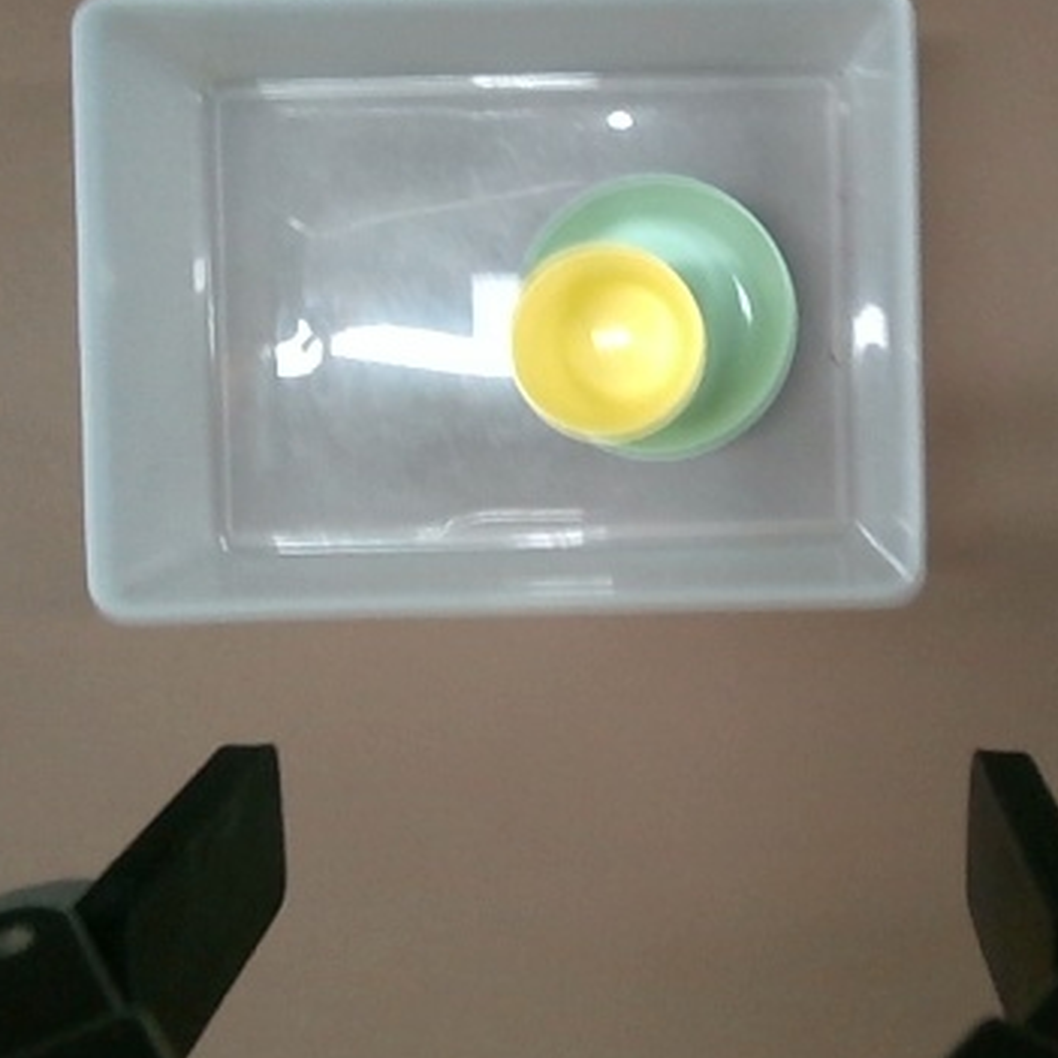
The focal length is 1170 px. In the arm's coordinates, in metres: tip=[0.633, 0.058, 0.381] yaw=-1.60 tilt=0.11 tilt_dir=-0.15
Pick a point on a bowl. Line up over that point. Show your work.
Bowl: at (743, 281)
Where the gripper would land: (669, 534)
Error right in the image ~ 0.034 m
Error up in the image ~ 0.113 m
Image right, in the arm's axes = (cos(yaw), sin(yaw)) = (cos(-1.60), sin(-1.60)) = (-0.029, -1.000)
Image up, in the arm's axes = (-sin(yaw), cos(yaw)) = (1.000, -0.029)
Move = error right * image right + error up * image up = 0.034 * (-0.029, -1.000) + 0.113 * (1.000, -0.029) = (0.112, -0.037) m
New position = tip + move = (0.633, 0.058) + (0.112, -0.037) = (0.745, 0.021) m
Distance to move = sqrt(0.112**2 + (-0.037)**2) = 0.118 m
Lined up before the move (within 0.02 m)? 0.118 >= 0.02, so no
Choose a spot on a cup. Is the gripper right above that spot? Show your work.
Cup: at (604, 339)
Where the gripper would land: (669, 534)
Error right in the image ~ -0.024 m
Error up in the image ~ 0.087 m
Image right, in the arm's axes = (cos(yaw), sin(yaw)) = (cos(-1.60), sin(-1.60)) = (-0.029, -1.000)
Image up, in the arm's axes = (-sin(yaw), cos(yaw)) = (1.000, -0.029)
Move = error right * image right + error up * image up = -0.024 * (-0.029, -1.000) + 0.087 * (1.000, -0.029) = (0.088, 0.021) m
New position = tip + move = (0.633, 0.058) + (0.088, 0.021) = (0.721, 0.079) m
Distance to move = sqrt(0.088**2 + 0.021**2) = 0.090 m
Lined up (within 0.02 m)? 0.090 >= 0.02, so no
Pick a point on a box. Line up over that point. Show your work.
Box: at (149, 308)
Where the gripper would land: (669, 534)
Error right in the image ~ -0.217 m
Error up in the image ~ 0.104 m
Image right, in the arm's axes = (cos(yaw), sin(yaw)) = (cos(-1.60), sin(-1.60)) = (-0.029, -1.000)
Image up, in the arm's axes = (-sin(yaw), cos(yaw)) = (1.000, -0.029)
Move = error right * image right + error up * image up = -0.217 * (-0.029, -1.000) + 0.104 * (1.000, -0.029) = (0.110, 0.214) m
New position = tip + move = (0.633, 0.058) + (0.110, 0.214) = (0.743, 0.272) m
Distance to move = sqrt(0.110**2 + 0.214**2) = 0.241 m
Lined up before the move (within 0.02 m)? 0.241 >= 0.02, so no
